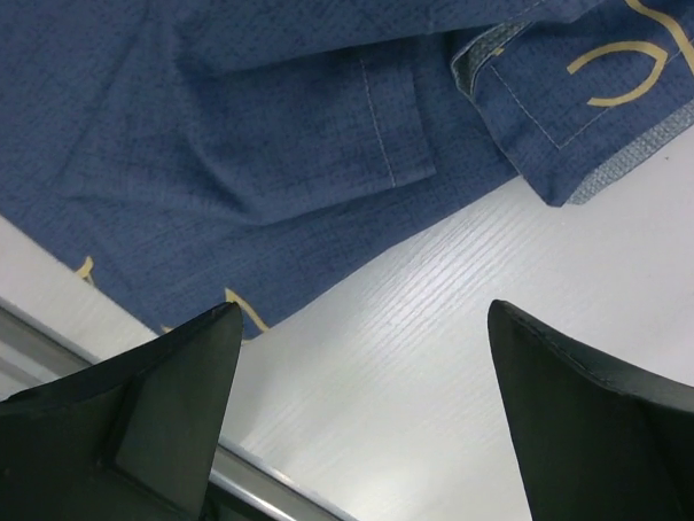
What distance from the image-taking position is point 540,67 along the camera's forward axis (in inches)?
7.48

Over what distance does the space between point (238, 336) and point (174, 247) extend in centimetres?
10.6

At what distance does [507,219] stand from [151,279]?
19.0cm

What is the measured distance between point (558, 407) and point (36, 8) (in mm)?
247

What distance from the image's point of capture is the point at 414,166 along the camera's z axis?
203 millimetres

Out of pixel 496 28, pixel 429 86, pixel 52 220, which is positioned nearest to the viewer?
pixel 496 28

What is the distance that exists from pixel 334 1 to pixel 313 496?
30.5 cm

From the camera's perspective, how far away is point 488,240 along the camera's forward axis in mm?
235

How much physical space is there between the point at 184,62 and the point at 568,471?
182 mm

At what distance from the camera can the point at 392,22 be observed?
0.502 ft

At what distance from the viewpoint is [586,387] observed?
0.268ft

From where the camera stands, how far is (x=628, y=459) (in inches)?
2.71

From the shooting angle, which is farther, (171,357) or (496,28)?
(496,28)

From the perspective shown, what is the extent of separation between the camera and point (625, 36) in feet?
0.591

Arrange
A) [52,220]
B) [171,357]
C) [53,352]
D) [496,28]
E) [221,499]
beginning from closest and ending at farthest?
[171,357]
[496,28]
[52,220]
[53,352]
[221,499]

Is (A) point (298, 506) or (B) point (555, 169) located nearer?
(B) point (555, 169)

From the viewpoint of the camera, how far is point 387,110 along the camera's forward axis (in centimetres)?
19.7

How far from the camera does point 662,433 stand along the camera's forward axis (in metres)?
0.061

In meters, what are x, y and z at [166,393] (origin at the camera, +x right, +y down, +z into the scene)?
(-0.039, 0.028, 0.097)

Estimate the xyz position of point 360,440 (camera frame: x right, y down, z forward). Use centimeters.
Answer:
(0.9, 11.7, 29.3)

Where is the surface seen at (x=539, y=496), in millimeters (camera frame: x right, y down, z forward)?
(46, 56, 105)

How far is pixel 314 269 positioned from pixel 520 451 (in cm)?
14.0

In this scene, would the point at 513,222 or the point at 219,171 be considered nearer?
the point at 219,171
